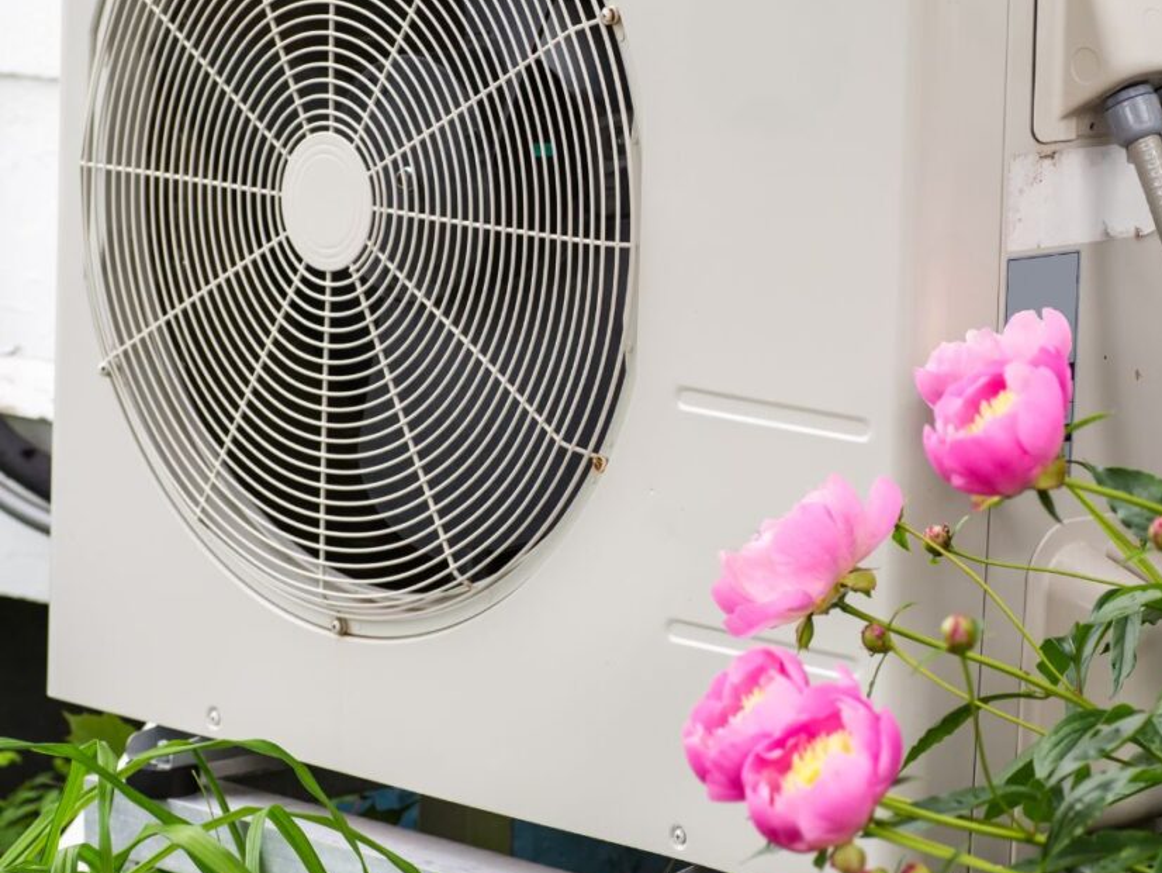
The heat pump lies at roughly 2.02 metres from the camera.
The actual distance between the heat pump @ x=604, y=154 and the fan hub cap @ x=325, y=202 is close to 0.19 metres.
Measured from the camera, pixel x=850, y=88 is 1.92 metres away.
A string stretched from pixel x=1133, y=169 to pixel x=1005, y=703 would measure 0.30 metres.
Looking through the camera, the fan hub cap is about 2.11 metres away.
By my estimate, pixel x=850, y=135 is 1.92 metres from the camera.
The z-distance from the camera to pixel x=1133, y=169 is 2.04 metres.
